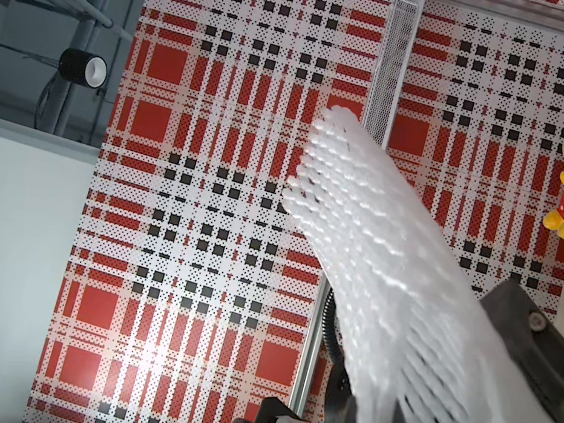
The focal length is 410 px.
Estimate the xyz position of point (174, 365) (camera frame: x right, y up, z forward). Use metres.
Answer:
(-0.194, -0.272, 0.843)

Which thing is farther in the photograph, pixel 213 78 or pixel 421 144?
pixel 213 78

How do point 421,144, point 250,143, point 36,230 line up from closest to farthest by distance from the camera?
point 421,144, point 250,143, point 36,230

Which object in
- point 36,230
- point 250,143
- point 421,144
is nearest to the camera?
point 421,144

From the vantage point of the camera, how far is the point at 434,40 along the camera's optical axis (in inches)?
30.32

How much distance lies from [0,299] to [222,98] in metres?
0.539

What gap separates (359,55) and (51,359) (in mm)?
809

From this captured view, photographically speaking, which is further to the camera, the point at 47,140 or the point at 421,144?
the point at 47,140

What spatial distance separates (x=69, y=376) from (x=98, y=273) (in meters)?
0.186

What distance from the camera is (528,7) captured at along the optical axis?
2.352 ft

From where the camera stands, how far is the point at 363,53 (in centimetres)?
79.0

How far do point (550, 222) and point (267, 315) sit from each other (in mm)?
538

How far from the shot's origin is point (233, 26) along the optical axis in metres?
0.837

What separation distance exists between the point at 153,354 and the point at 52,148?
0.422 m

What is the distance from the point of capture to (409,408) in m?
0.105

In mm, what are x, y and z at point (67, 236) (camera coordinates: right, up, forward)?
(-406, -43, 897)

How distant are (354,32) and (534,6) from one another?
14.34 inches

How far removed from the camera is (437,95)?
76.7 centimetres

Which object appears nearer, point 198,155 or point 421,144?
point 421,144

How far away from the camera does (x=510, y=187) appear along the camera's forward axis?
29.02 inches

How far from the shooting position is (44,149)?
89.4cm

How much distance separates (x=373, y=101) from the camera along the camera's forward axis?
750 mm

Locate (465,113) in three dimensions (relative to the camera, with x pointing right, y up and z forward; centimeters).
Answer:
(36.9, 18.4, 75.6)
